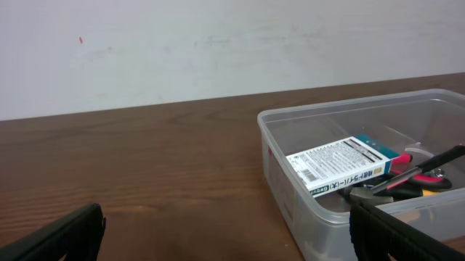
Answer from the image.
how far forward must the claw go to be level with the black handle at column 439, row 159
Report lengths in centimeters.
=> 18.9 centimeters
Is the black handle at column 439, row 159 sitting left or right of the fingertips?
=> right
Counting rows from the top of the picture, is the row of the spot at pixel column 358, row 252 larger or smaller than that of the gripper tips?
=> larger
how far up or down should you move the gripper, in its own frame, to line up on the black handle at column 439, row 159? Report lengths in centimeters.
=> 9.6 centimeters down
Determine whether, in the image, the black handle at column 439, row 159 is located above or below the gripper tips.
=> above
